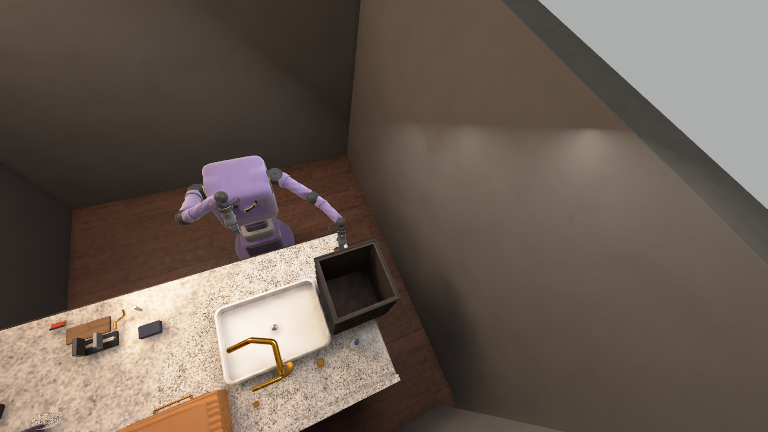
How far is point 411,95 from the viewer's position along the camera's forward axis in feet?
6.569

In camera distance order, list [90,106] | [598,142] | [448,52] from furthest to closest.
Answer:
[90,106] > [448,52] > [598,142]

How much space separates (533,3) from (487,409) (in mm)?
2546

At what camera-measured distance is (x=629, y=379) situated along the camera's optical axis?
1101 mm

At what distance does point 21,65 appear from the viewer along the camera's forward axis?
1.867 meters

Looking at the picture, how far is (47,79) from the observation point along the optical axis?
1.980 meters

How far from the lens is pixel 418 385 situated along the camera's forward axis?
8.939ft

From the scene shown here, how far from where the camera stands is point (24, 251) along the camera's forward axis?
229.6cm

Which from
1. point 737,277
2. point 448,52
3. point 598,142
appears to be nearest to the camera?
point 737,277

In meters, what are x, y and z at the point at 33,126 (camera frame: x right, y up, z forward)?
(-2.642, 0.675, 2.187)

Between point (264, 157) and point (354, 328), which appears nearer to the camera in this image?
point (354, 328)

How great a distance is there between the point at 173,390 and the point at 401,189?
6.826 feet

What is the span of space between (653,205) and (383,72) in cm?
197.4

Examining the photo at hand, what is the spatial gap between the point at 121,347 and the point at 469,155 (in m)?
2.393

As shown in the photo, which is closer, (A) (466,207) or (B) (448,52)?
(B) (448,52)

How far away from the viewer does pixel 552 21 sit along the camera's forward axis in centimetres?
116.0

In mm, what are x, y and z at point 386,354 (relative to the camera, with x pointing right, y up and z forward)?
(17, -967, 2026)

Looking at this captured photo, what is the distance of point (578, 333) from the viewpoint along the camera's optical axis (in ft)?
4.125

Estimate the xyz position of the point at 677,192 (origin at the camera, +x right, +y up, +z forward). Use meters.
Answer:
(0.834, 0.067, 0.824)

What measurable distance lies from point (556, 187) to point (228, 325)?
2.073m

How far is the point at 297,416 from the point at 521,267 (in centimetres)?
158.7

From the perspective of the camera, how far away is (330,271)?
201.2 centimetres

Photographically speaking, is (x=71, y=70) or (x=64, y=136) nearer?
(x=71, y=70)
